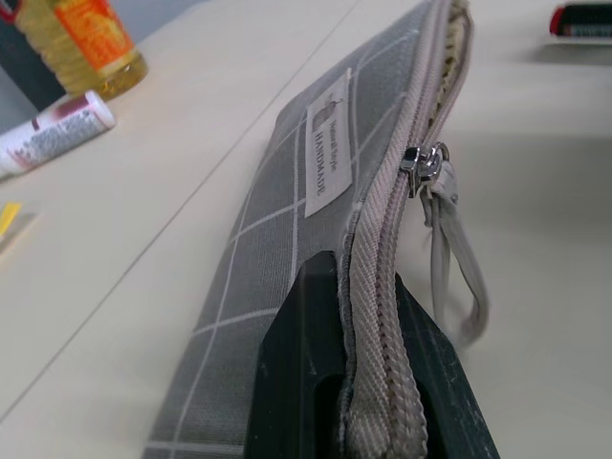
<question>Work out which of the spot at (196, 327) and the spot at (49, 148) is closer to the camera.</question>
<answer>spot at (196, 327)</answer>
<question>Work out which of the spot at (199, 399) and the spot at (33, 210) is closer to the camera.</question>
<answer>spot at (199, 399)</answer>
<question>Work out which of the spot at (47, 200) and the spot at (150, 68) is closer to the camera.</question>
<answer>spot at (47, 200)</answer>
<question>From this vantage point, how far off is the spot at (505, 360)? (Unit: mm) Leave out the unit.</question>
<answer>110</answer>
